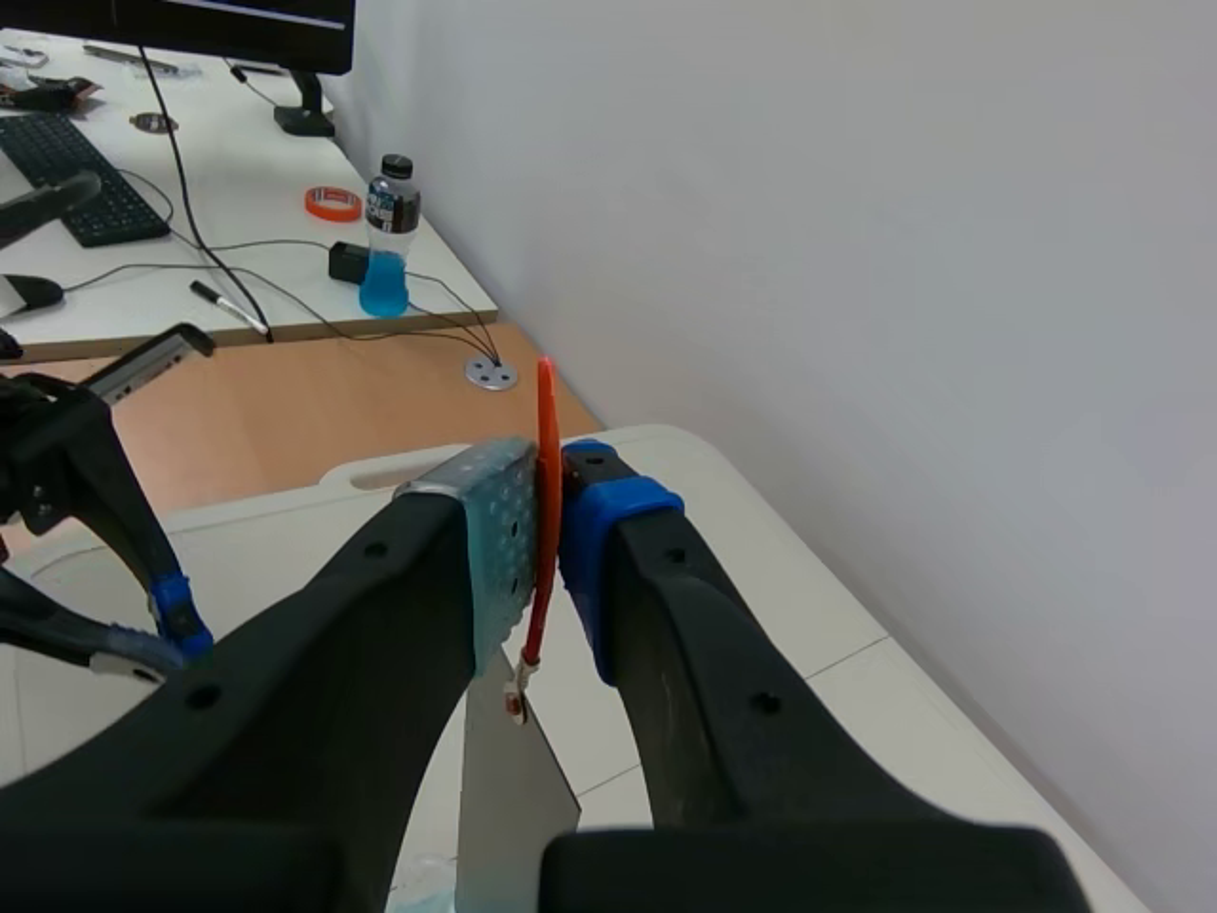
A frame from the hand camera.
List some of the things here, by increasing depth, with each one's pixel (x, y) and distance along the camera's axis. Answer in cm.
1. plastic bottle: [392, 210], 97.0 cm
2. black power adapter: [348, 263], 109.0 cm
3. black keyboard: [48, 149], 112.9 cm
4. orange tape roll: [324, 202], 125.9 cm

